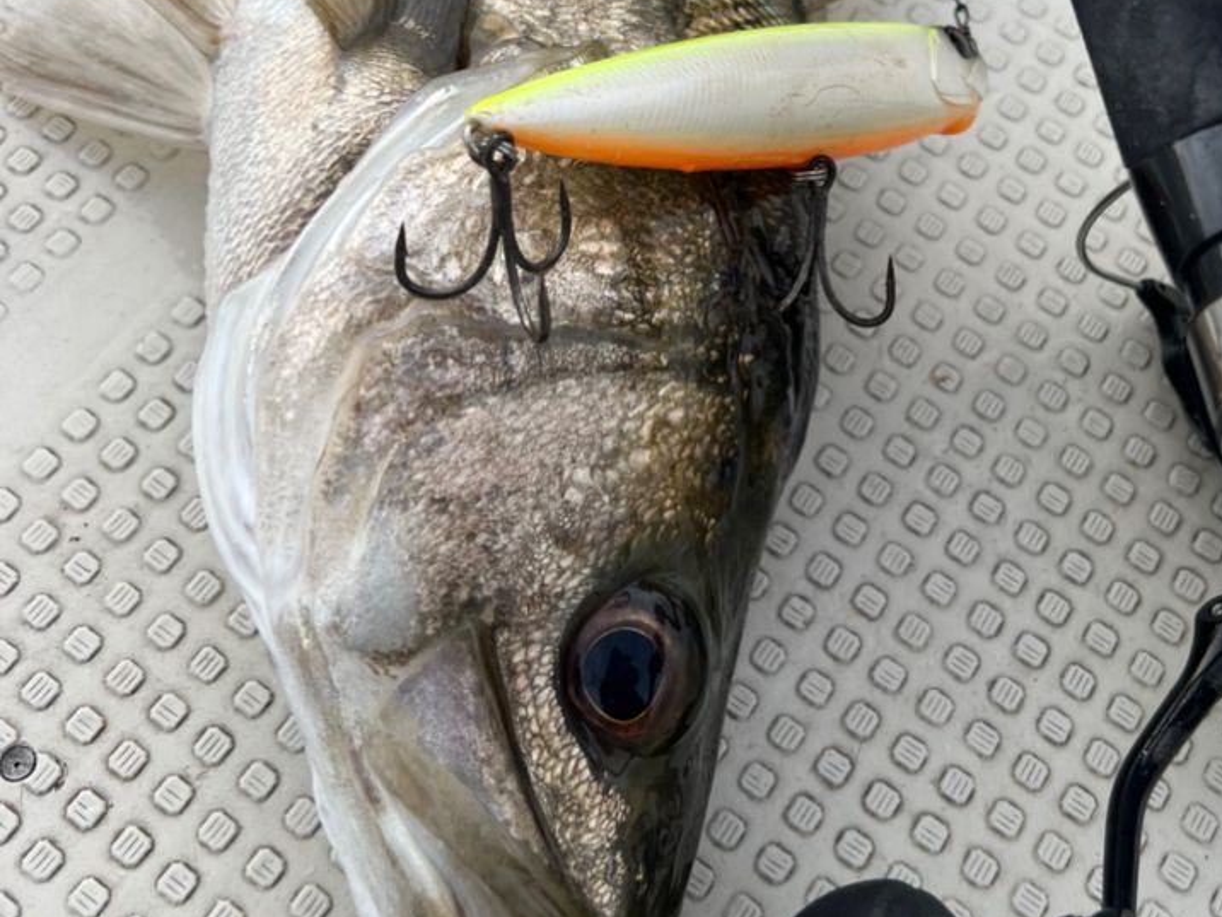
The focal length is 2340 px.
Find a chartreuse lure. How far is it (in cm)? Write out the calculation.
Location: (722, 127)
Endpoints: (398, 236), (983, 65)
Size in pixels = √((983 - 398)² + (236 - 65)²) = 609 px
Physical size ≈ 10.9 cm
Depth = focal length × physical size / size in pixels = 2340 × 10.9 / 609 = 41.9 cm
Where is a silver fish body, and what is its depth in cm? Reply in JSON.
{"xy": [352, 65], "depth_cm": 46.5}
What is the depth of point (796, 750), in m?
0.484
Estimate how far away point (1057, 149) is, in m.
0.577
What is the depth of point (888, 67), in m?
0.422
